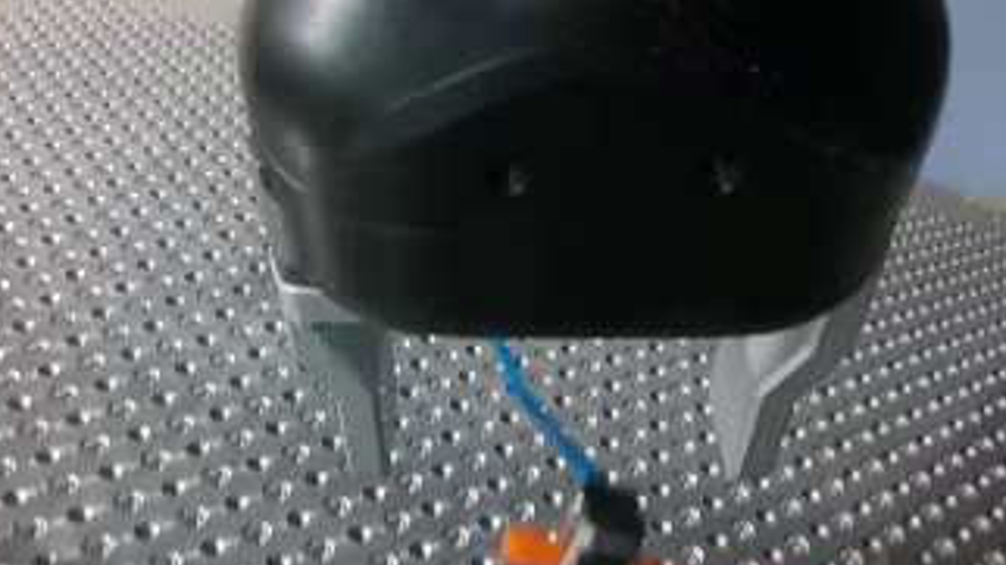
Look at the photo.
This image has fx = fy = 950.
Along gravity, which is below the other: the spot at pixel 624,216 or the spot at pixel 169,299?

spot at pixel 169,299

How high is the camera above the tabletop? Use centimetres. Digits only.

22.0

